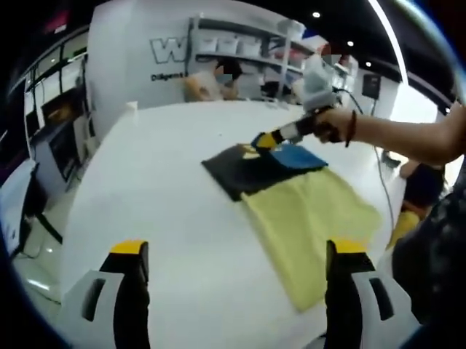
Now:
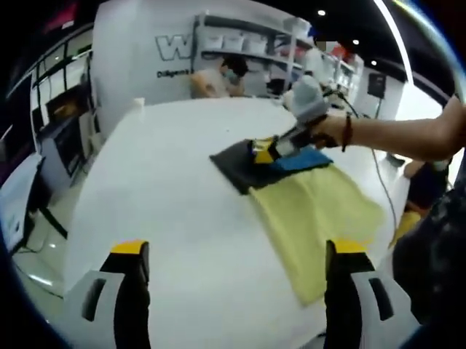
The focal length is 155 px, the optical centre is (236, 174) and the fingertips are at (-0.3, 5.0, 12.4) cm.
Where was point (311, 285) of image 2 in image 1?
[305, 291]
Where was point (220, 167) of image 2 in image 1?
[213, 173]
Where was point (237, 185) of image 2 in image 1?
[229, 191]
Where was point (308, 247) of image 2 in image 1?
[301, 252]
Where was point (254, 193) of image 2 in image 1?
[246, 199]
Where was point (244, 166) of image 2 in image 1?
[236, 172]
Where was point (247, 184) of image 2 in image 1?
[239, 189]
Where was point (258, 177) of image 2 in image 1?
[250, 182]
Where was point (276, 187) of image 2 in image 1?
[268, 193]
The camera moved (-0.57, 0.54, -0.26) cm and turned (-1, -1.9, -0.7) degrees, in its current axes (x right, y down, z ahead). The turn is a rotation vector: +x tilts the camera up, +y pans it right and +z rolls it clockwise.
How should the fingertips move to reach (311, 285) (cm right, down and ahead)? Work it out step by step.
Match in image 1: (305, 291)
Lens distortion: too large to triangulate
Estimated depth: about 16.7 cm
Right of the camera: about 11.3 cm
Down from the camera: about 16.7 cm
From the fingertips = (right, down, depth) - fingertips = (11.3, 16.7, 16.7) - (-0.3, 5.0, 12.4) = (11.6, 11.7, 4.3) cm
Would closing now pinch that exact spot? no
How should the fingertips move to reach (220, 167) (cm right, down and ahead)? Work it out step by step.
Match in image 1: (213, 173)
Lens distortion: small
Without the rotation = (213, 173) rotated by (1, 1.9, 0.7) degrees = (218, 170)
Disparity in y = 170 - 167 = 3 px, too small to triangulate
Estimated depth: about 36.3 cm
Right of the camera: about -3.6 cm
Down from the camera: about -1.7 cm
From the fingertips = (right, down, depth) - fingertips = (-3.6, -1.7, 36.3) - (-0.3, 5.0, 12.4) = (-3.3, -6.7, 23.9) cm
Would closing now pinch that exact spot? no
